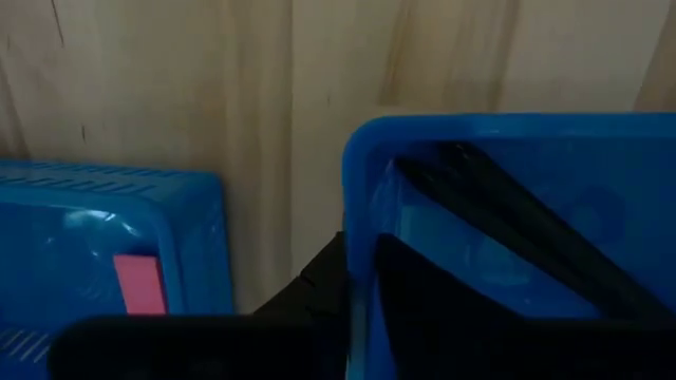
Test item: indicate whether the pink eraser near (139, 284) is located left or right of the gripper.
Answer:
left
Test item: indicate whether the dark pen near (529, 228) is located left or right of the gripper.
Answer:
right
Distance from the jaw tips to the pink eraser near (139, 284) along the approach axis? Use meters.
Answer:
0.028 meters
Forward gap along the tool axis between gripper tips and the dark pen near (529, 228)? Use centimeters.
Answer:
1.1 centimeters
